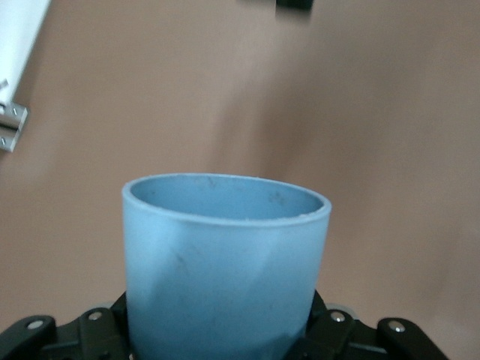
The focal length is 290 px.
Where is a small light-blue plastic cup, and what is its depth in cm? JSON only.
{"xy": [223, 249], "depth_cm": 8.0}
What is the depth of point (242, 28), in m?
0.525
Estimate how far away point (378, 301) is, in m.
0.512
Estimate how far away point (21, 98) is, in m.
0.523
